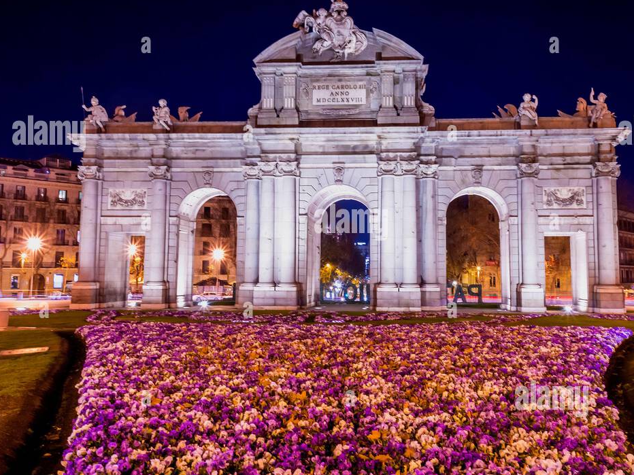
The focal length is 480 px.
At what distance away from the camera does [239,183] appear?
35.6 meters

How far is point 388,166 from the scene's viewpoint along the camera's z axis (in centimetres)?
3191

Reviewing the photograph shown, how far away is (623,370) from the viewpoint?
41.5 feet

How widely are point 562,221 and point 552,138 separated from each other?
5.73 m

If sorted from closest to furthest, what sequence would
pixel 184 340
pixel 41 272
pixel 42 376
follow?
1. pixel 42 376
2. pixel 184 340
3. pixel 41 272

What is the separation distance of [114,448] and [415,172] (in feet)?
89.6

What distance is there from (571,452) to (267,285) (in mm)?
26197

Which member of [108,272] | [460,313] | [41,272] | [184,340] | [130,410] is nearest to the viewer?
[130,410]

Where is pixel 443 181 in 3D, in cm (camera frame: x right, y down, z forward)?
(892, -398, 3354)

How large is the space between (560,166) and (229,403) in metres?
30.6

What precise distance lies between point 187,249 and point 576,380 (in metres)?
31.6

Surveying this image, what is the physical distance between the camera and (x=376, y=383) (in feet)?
34.5

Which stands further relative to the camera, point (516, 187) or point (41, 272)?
point (41, 272)

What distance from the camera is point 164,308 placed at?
3388 centimetres

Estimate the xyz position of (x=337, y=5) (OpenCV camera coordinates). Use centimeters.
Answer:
(146, -1558, 3292)

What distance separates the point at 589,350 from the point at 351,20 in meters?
26.9

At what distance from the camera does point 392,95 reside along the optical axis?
32414 millimetres

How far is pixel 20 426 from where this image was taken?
357 inches

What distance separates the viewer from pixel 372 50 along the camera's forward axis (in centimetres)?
3293

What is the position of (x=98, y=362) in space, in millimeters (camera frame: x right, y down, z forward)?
(-5869, 3385, 13331)

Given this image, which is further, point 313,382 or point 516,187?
point 516,187

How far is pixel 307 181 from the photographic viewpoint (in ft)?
111

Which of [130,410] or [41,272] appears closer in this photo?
[130,410]
